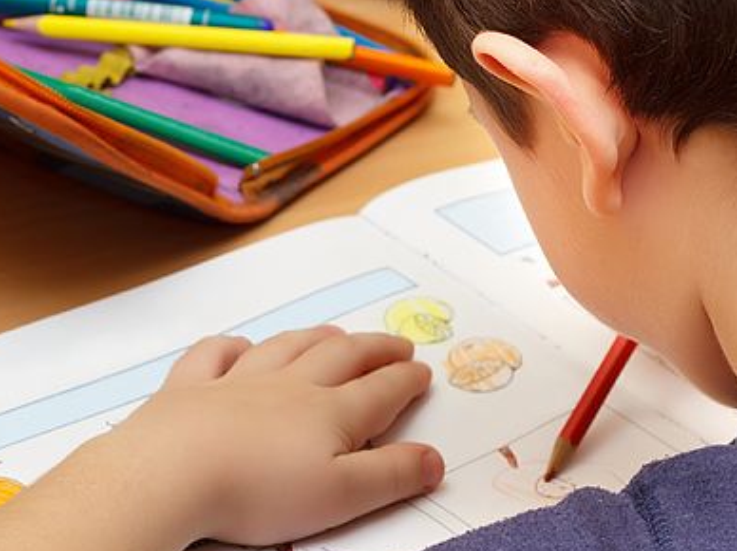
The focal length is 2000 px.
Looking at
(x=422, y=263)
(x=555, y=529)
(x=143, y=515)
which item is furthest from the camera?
(x=422, y=263)

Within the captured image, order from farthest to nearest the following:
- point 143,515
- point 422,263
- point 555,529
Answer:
1. point 422,263
2. point 143,515
3. point 555,529

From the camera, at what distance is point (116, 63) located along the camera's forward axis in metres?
0.89

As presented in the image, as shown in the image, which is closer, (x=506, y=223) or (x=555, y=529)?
(x=555, y=529)

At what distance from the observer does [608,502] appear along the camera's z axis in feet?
1.75

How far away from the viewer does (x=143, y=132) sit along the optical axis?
33.0 inches

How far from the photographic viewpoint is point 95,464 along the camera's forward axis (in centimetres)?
64

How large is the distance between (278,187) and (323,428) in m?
0.20

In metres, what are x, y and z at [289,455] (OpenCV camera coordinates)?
(-0.03, 0.06, 0.66)

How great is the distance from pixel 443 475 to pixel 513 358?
84 mm

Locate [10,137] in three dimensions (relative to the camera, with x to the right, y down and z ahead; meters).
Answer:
(-0.15, -0.06, 0.84)

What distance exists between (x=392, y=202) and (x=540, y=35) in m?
0.26

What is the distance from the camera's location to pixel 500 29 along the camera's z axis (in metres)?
0.61

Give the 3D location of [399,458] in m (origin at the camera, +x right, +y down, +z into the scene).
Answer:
(0.01, 0.06, 0.69)

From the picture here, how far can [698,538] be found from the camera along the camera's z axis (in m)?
0.52

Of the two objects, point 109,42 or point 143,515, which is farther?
point 109,42

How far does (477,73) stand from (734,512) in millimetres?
181

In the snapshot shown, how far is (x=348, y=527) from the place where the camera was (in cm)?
68

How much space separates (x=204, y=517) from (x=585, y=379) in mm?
183

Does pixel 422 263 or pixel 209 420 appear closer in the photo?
pixel 209 420

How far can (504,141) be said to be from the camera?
0.66 m

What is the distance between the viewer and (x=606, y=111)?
0.59m
